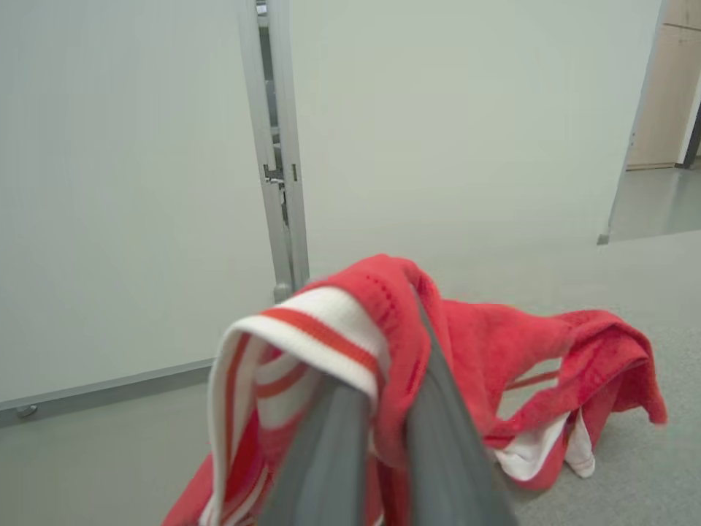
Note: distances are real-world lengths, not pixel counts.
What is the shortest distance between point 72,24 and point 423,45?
23.80 inches

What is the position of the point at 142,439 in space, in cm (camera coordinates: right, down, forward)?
(-41.6, 35.4, 73.5)

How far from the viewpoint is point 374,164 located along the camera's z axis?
2.545 ft

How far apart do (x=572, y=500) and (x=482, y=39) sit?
0.823 metres

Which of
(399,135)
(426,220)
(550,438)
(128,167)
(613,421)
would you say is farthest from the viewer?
(426,220)

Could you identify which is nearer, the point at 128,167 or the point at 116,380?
the point at 128,167

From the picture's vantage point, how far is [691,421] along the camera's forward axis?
27.7 cm

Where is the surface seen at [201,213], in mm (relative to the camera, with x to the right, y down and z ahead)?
(-291, -96, 719)

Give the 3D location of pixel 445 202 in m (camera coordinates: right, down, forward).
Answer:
(0.229, -0.146, 0.857)

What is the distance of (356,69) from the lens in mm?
696

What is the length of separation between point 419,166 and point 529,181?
324mm

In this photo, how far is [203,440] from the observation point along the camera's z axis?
72.5 centimetres

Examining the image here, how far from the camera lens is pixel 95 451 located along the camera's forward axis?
0.715 meters

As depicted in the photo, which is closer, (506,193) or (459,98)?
(459,98)

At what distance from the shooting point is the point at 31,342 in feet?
2.359

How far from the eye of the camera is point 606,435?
0.900 feet

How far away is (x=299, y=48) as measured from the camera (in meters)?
0.657

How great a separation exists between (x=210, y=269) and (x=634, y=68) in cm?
116.0

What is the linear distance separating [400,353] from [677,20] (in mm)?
3982

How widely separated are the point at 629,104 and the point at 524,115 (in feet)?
1.159

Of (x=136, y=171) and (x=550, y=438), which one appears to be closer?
(x=550, y=438)

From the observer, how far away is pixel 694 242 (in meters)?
0.613

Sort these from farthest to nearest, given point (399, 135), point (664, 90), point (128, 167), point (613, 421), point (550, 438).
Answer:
1. point (664, 90)
2. point (399, 135)
3. point (128, 167)
4. point (613, 421)
5. point (550, 438)
